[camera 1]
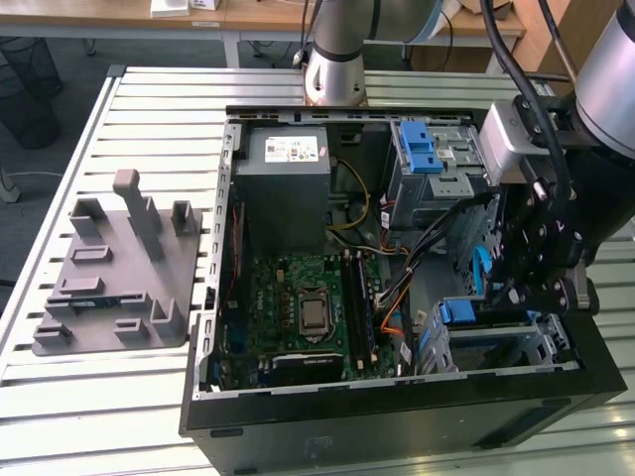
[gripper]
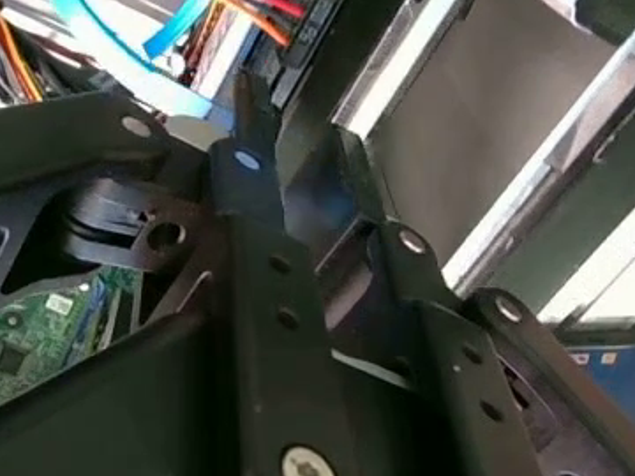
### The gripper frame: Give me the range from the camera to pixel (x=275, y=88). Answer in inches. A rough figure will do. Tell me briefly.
7 in, roughly.

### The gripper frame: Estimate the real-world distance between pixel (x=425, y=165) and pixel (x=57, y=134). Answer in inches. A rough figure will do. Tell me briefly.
Straight line: 8 in.

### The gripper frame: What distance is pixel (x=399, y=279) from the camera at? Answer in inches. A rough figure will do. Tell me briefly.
That's 4 in.

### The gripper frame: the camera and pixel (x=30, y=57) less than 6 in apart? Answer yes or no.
no

